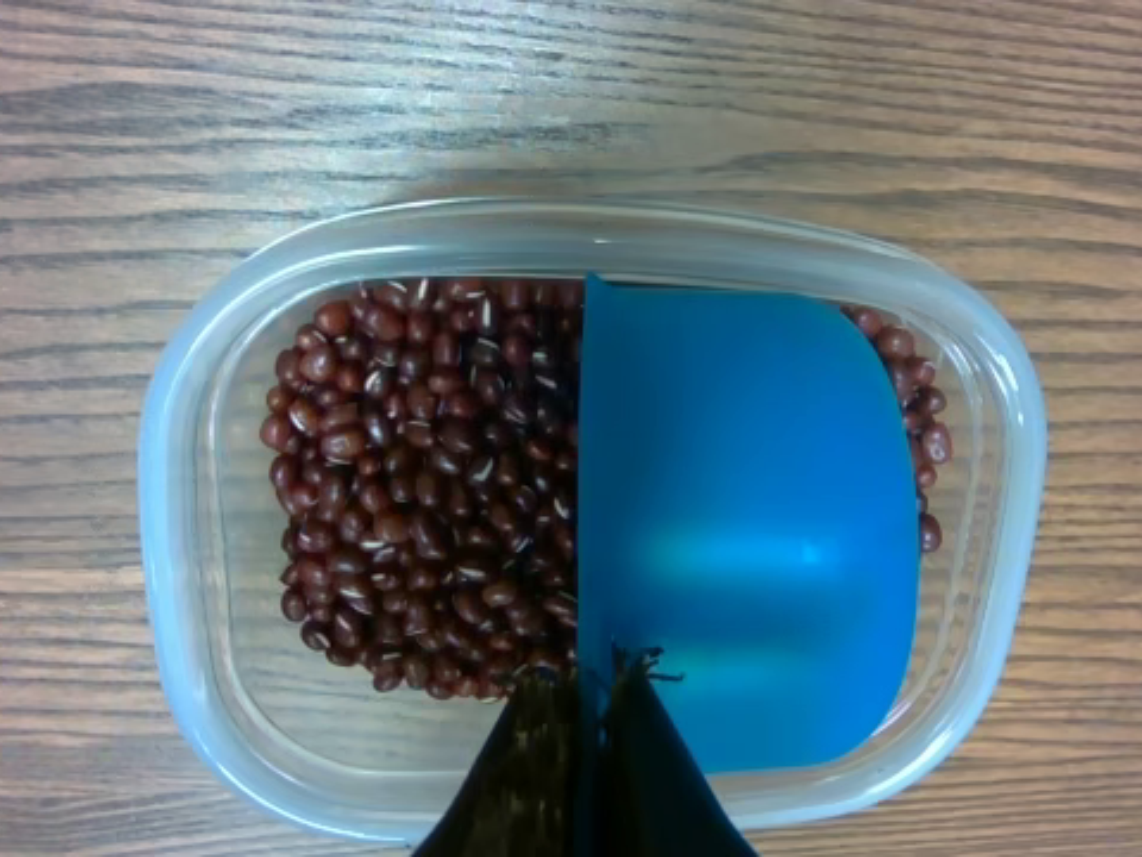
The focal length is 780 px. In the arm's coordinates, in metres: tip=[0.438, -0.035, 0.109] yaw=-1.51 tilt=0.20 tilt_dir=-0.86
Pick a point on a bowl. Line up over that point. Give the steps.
Bowl: at (329, 782)
Where the gripper would land: (556, 509)
Error right in the picture ≈ -0.046 m
Error up in the picture ≈ -0.048 m
Picture right, in the arm's axes = (cos(yaw), sin(yaw)) = (cos(-1.51), sin(-1.51)) = (0.061, -0.998)
Picture up, in the arm's axes = (-sin(yaw), cos(yaw)) = (0.998, 0.061)
Move = error right × picture right + error up × picture up = -0.046 × (0.061, -0.998) + (-0.048) × (0.998, 0.061) = (-0.051, 0.043) m
Target = tip + move = (0.438, -0.035) + (-0.051, 0.043) = (0.387, 0.008) m
Distance to move = √((-0.051)² + 0.043²) = 0.067 m
Already lined up (within 0.02 m)? 0.067 ≥ 0.02, so no
